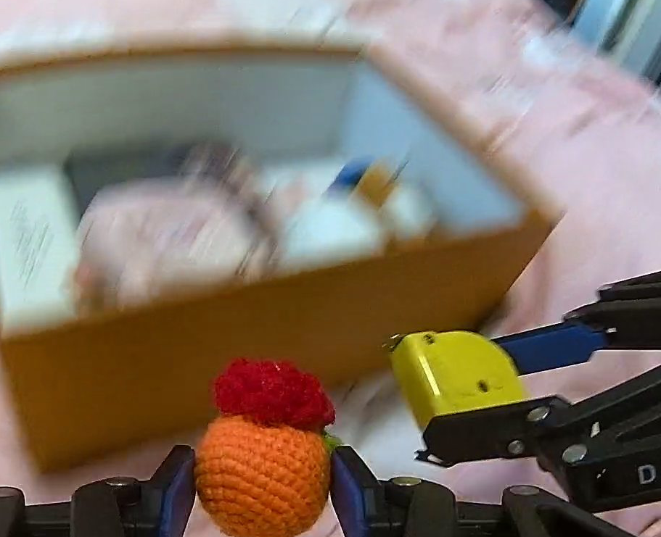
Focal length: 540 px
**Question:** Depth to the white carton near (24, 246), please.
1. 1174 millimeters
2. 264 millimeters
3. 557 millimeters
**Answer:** 2.

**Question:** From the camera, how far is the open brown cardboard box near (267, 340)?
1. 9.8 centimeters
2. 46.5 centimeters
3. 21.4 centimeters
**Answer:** 3.

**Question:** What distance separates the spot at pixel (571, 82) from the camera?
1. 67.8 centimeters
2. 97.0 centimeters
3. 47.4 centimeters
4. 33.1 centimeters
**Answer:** 1.

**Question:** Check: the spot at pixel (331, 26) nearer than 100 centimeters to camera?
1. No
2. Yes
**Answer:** 2.

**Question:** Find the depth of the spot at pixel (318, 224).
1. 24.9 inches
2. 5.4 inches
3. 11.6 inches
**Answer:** 3.

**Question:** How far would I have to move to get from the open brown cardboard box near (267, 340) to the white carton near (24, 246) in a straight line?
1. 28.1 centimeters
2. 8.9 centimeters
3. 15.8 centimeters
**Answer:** 3.

